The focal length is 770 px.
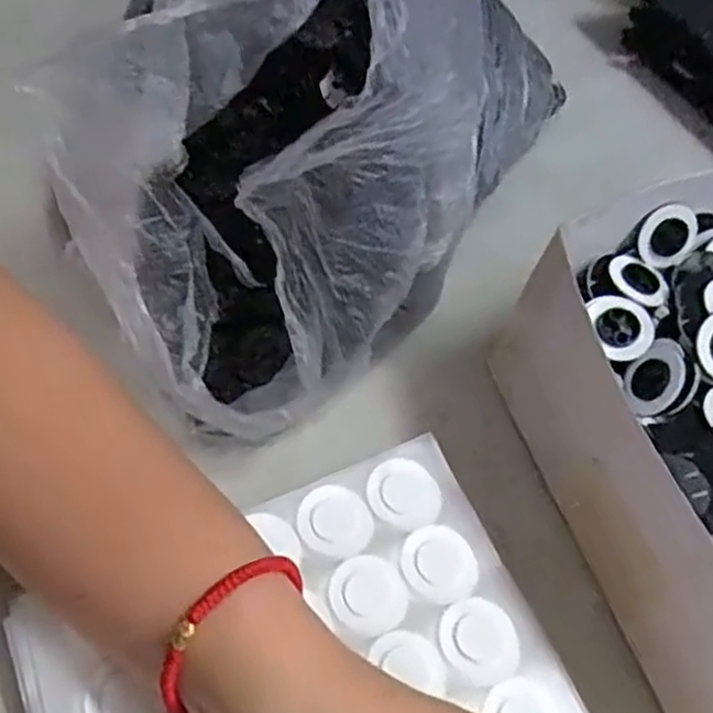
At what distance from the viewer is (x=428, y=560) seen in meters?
0.283

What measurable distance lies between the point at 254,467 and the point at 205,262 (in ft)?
0.291

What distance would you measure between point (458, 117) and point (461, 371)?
0.123m

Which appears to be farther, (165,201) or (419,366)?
(419,366)

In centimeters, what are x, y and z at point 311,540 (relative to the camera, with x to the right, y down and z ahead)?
(-1.7, 6.7, 28.1)

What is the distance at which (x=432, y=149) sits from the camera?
267mm

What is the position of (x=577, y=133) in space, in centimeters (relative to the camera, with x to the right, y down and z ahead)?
(14.1, -14.4, 50.0)

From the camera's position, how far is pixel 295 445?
0.328 meters

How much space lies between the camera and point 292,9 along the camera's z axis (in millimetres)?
301

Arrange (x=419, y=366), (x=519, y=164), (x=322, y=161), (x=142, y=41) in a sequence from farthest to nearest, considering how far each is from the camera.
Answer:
(x=519, y=164) → (x=419, y=366) → (x=142, y=41) → (x=322, y=161)

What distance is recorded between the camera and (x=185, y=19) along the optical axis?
0.272m

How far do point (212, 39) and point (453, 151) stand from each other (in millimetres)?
101

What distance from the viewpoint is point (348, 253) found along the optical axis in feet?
0.903

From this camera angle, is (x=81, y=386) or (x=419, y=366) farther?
(x=419, y=366)

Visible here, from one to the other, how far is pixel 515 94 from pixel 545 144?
2.95 inches

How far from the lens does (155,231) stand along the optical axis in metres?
0.296

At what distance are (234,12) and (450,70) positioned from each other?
89mm

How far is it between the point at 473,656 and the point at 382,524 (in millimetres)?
55

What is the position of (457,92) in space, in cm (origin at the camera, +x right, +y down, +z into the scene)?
(3.4, -9.0, 26.2)

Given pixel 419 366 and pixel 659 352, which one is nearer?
pixel 659 352

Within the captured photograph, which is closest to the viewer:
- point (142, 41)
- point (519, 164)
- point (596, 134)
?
point (142, 41)

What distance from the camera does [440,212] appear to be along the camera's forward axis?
297 millimetres

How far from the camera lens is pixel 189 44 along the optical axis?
0.921 feet
